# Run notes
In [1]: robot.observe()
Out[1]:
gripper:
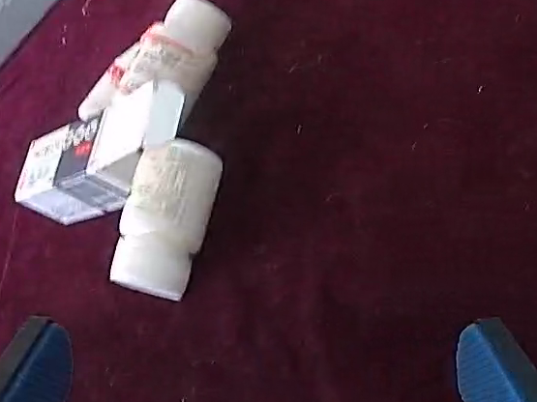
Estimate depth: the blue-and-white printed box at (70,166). 26.5 cm
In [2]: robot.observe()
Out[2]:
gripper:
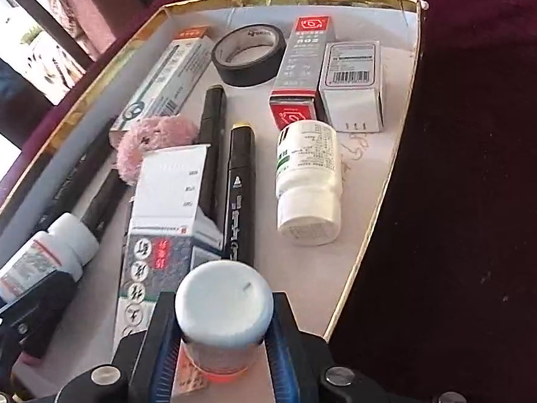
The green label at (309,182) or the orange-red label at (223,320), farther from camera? the green label
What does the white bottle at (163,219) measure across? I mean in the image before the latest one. 3.3 cm
